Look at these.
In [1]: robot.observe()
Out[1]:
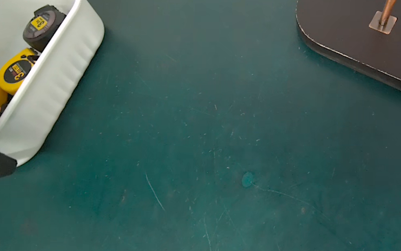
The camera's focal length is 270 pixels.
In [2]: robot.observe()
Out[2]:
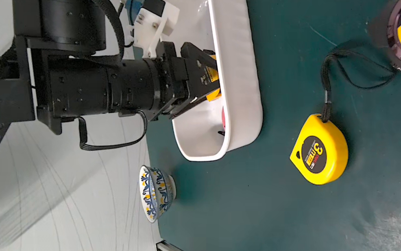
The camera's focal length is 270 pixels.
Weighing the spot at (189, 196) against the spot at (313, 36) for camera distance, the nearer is the spot at (313, 36).
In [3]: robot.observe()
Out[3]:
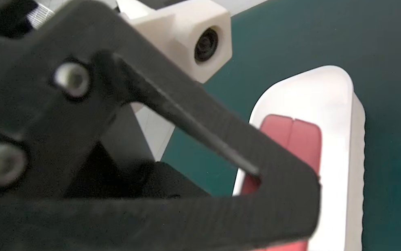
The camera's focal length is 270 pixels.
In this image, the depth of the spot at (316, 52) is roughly 17.8 inches.
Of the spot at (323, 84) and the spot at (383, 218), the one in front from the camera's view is the spot at (383, 218).
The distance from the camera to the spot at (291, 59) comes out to 19.6 inches.
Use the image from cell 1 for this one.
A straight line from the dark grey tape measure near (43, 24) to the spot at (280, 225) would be 14.7 inches long.
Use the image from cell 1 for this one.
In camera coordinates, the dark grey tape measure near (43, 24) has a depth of 16.0 inches.
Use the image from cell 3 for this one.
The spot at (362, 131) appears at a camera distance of 11.7 inches.
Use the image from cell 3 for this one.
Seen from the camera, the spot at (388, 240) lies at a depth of 9.5 inches.
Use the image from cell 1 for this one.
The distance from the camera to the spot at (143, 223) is 12.6 inches.
